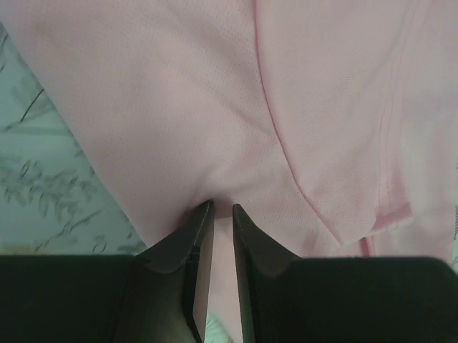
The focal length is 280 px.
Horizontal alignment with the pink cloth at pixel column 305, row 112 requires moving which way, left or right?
Right.
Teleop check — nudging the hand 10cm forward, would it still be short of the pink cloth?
No.
